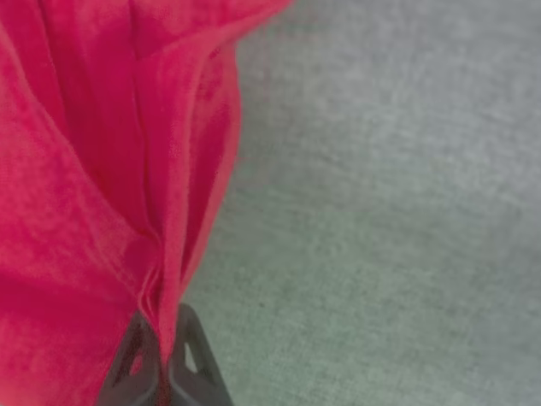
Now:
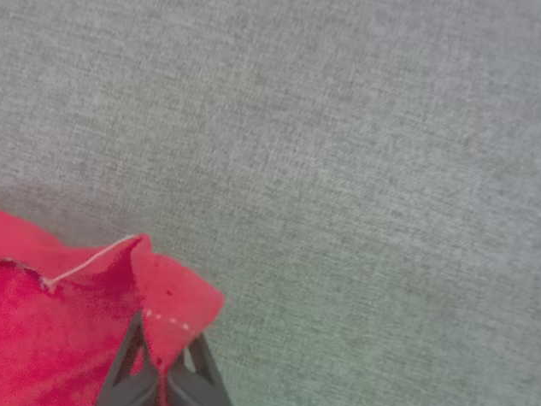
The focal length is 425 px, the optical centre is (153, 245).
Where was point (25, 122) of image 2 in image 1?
out of view
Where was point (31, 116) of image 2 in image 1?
out of view
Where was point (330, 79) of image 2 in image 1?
out of view
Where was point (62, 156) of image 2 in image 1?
out of view
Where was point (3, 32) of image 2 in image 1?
out of view
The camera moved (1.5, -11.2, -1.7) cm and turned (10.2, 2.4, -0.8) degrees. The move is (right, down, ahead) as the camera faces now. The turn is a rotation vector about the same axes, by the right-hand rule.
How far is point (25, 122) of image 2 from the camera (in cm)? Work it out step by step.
Same point in image 1: out of view, so can't triangulate
Depth by eye ≈ 13.8 cm
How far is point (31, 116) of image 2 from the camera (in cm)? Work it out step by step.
Same point in image 1: out of view, so can't triangulate
Depth by eye ≈ 13.8 cm
